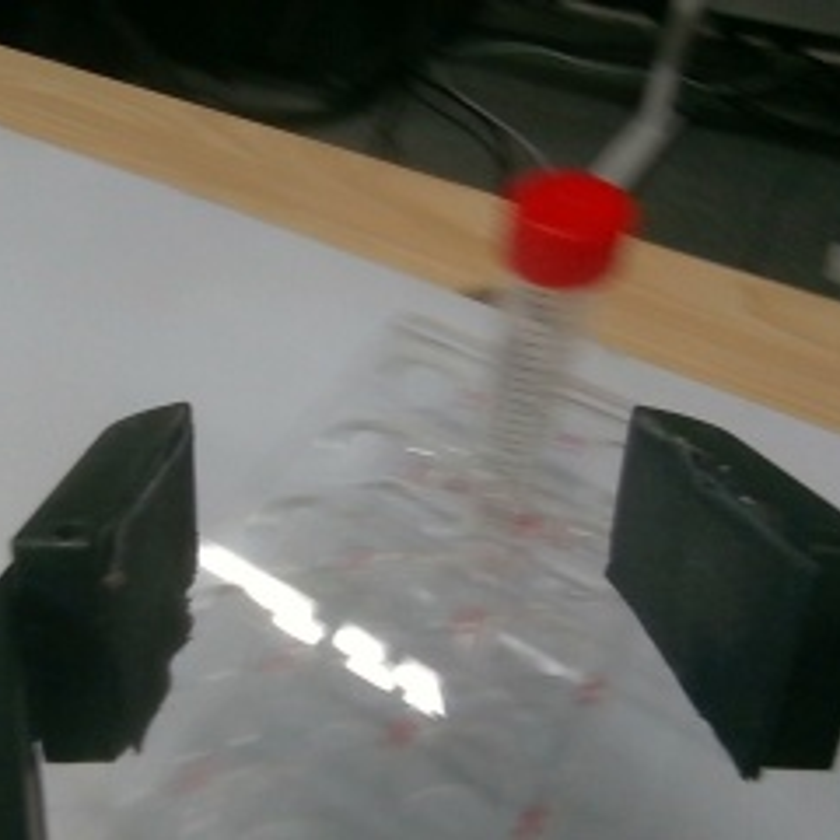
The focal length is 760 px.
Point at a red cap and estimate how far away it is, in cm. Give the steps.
Pixel: (572, 211)
Endpoints: (512, 231), (624, 231)
Size in the image = 624 - 512 = 112 px
True size ≈ 1.8 cm
Depth = focal length * true size / size in the image = 760 * 1.8 / 112 = 12.2 cm
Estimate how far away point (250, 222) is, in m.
0.339
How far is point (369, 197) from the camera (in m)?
0.382
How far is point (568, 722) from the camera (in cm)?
19.4
